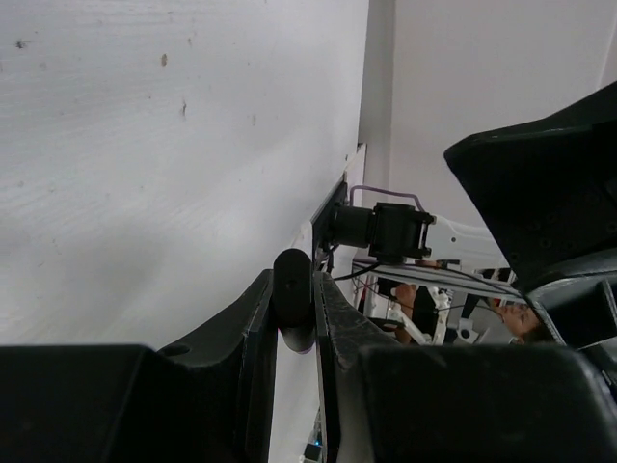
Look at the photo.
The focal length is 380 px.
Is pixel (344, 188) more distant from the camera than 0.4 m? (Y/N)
Y

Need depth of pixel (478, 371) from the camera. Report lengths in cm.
Roughly 3.3 cm.

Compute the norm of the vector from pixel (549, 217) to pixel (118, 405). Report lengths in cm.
Just about 20.1 cm.

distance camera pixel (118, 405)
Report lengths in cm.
Roughly 3.2 cm from the viewpoint.

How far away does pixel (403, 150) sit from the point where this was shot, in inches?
I'd estimate 32.8 in.

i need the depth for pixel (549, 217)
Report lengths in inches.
Estimated at 7.1 in.

